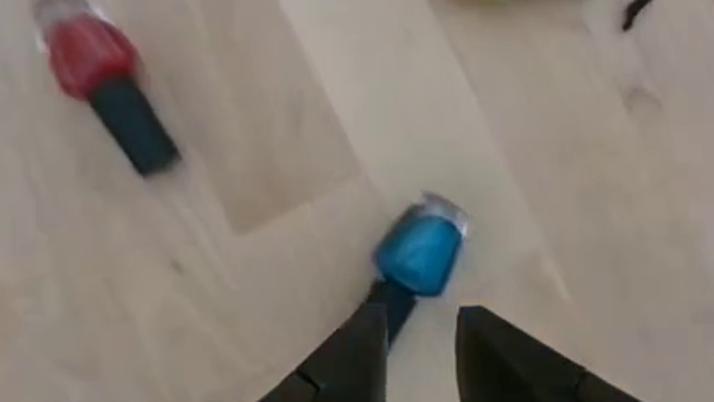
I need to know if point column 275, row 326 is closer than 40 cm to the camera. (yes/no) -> yes
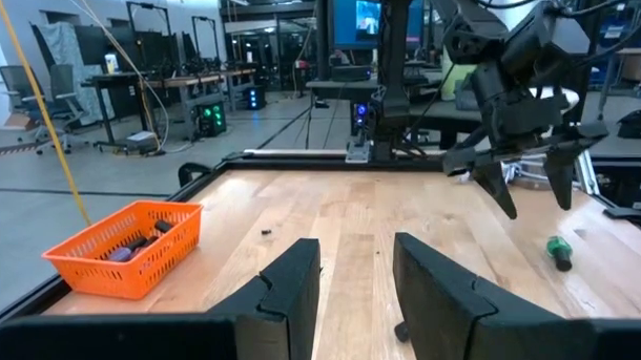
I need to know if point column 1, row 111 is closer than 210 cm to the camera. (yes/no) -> no
